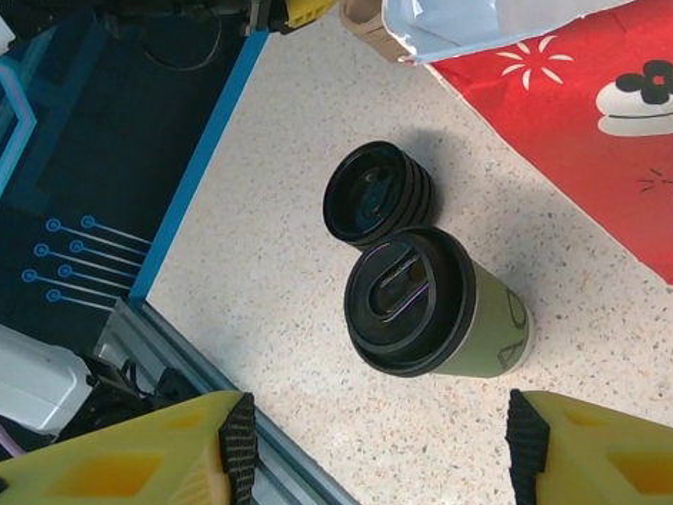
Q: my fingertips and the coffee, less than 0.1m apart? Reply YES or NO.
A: NO
